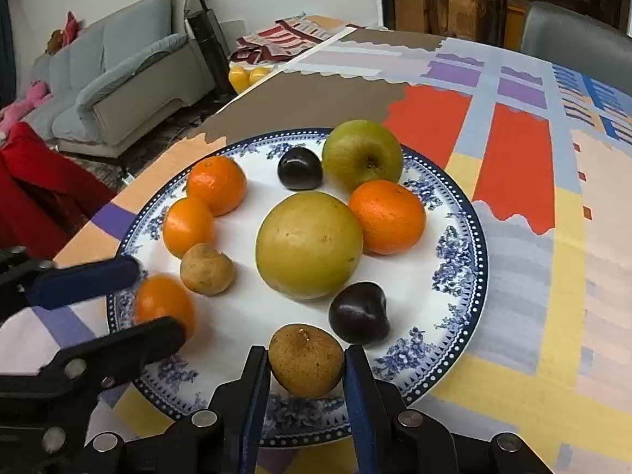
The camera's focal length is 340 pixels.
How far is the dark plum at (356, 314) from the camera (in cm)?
14.4
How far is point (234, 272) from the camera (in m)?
0.172
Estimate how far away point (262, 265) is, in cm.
15.0
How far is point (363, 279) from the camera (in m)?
0.168
